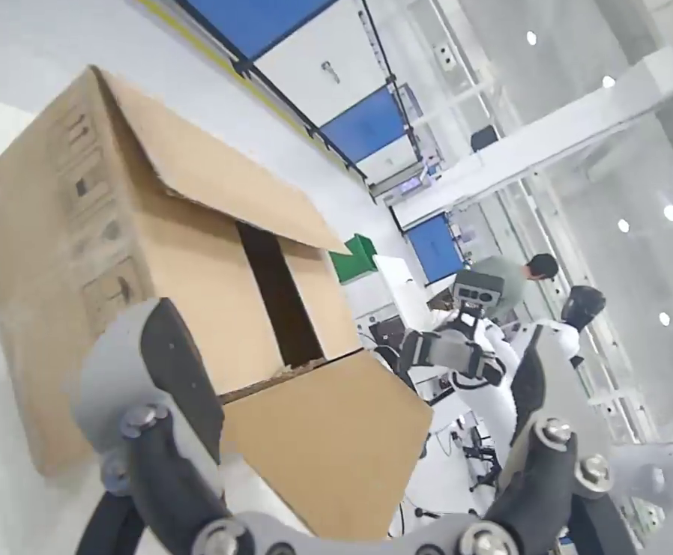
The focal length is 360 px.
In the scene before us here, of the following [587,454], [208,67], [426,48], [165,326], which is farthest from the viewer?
[426,48]

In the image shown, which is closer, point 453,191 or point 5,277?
point 5,277

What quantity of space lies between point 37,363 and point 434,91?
624.6 centimetres

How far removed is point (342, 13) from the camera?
2768mm

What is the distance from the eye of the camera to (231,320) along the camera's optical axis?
0.260m

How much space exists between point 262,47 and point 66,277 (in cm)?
322.4

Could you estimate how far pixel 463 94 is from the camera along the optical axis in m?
5.498

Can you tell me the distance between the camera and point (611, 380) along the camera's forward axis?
521.9 cm

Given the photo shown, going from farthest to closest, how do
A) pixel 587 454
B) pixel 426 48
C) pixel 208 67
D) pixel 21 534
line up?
pixel 426 48, pixel 208 67, pixel 21 534, pixel 587 454

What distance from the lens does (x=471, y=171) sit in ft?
17.348

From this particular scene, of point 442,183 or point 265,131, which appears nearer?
point 265,131

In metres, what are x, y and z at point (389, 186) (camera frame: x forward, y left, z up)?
(5.890, -0.862, 1.471)

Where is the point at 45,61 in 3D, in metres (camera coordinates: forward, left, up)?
(1.312, 1.041, 0.773)

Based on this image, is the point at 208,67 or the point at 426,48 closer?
the point at 208,67

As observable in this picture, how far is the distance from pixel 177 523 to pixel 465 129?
6.397 meters

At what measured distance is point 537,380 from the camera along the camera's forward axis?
98mm

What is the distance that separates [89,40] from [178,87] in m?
0.539

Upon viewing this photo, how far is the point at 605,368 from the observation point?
5224mm

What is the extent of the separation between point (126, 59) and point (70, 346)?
2022 millimetres

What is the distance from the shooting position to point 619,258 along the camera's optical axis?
5241mm

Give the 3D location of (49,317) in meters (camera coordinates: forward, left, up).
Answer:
(0.249, 0.200, -0.028)

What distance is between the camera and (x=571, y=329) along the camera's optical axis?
1.766m

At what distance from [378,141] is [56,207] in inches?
190.24
